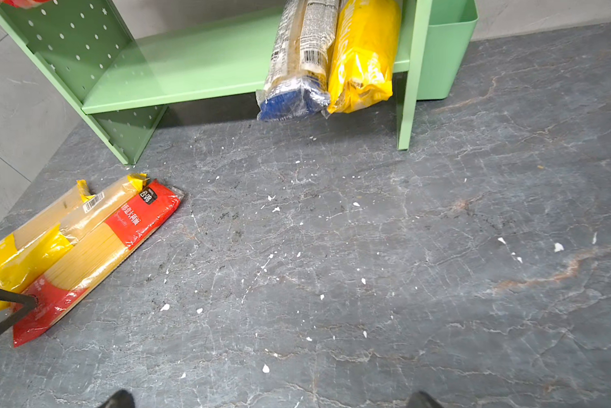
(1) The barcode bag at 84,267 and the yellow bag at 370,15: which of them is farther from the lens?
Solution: The barcode bag.
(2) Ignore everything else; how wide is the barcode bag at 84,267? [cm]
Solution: Around 7.2 centimeters.
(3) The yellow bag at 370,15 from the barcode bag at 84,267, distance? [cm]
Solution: Around 47.5 centimeters.
